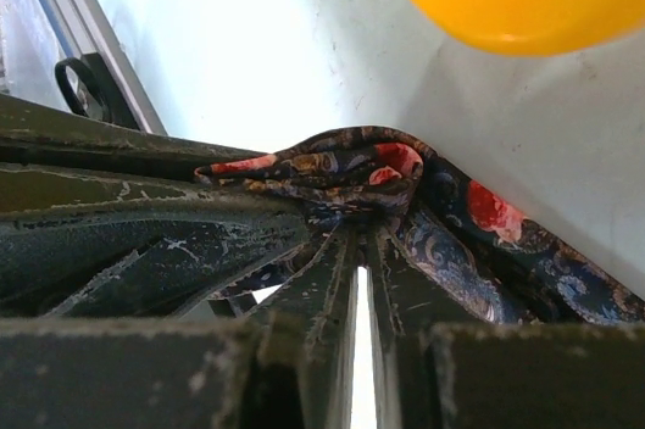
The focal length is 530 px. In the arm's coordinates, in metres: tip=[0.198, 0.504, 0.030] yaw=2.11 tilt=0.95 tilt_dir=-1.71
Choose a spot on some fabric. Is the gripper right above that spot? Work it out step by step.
Fabric: at (367, 177)
Going straight down, the gripper lands at: (360, 228)
Error right in the image ~ 0.006 m
Error up in the image ~ 0.018 m
Image right, in the arm's axes = (cos(yaw), sin(yaw)) = (cos(2.11), sin(2.11)) = (-0.513, 0.858)
Image up, in the arm's axes = (-sin(yaw), cos(yaw)) = (-0.858, -0.513)
Move = error right * image right + error up * image up = 0.006 * (-0.513, 0.858) + 0.018 * (-0.858, -0.513) = (-0.019, -0.004) m
Goal = tip + move = (0.198, 0.504) + (-0.019, -0.004) = (0.179, 0.500) m
Distance to move = sqrt((-0.019)**2 + (-0.004)**2) = 0.019 m
Lined up (within 0.02 m)? 0.019 < 0.02, so yes
